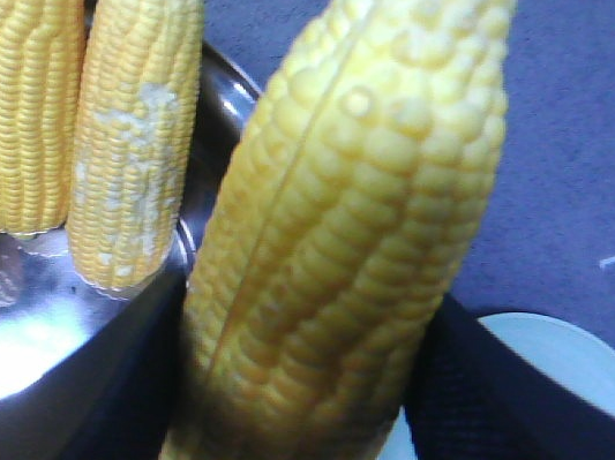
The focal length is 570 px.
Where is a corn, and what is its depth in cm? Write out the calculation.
Position in the image: (344, 224)
Opposite edges: (234, 151), (469, 241)
Apparent size = √((469 - 234)² + (241 - 151)²) = 252 px
Real size ≈ 4.0 cm
Depth = focal length · real size / apparent size = 570 · 4.0 / 252 = 9.0 cm
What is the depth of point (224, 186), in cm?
10.1
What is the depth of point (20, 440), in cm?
6.2
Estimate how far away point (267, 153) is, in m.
0.088
